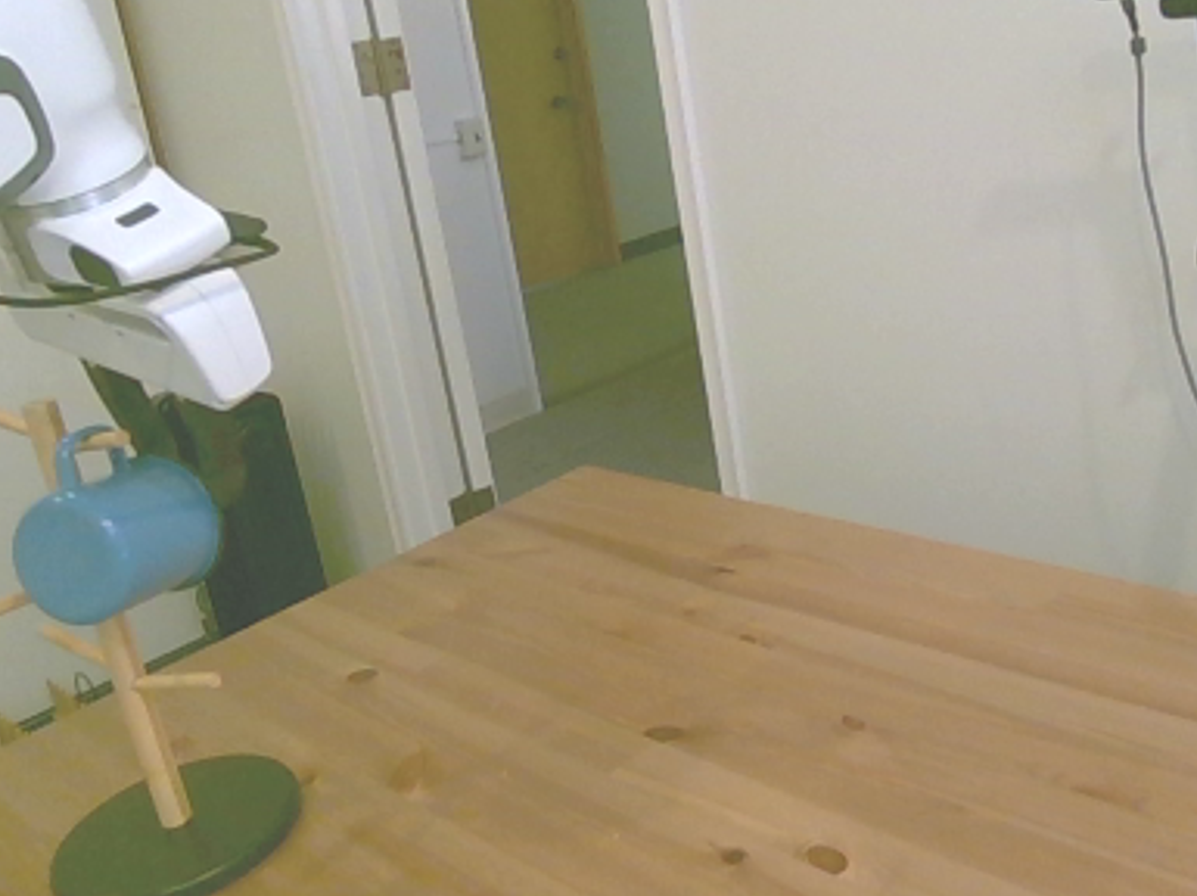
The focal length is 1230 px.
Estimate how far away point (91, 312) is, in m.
0.697
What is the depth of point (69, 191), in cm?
63.6
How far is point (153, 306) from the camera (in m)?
0.639
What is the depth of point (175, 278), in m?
0.649
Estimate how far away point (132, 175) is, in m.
0.658
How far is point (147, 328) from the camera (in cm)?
67.4
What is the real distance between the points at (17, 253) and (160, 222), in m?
0.078
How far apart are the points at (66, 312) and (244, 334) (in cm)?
12.7
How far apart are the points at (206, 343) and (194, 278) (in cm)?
3.5
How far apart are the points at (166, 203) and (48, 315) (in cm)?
13.9
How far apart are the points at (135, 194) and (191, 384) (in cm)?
10.6
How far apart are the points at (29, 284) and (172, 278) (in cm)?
14.4
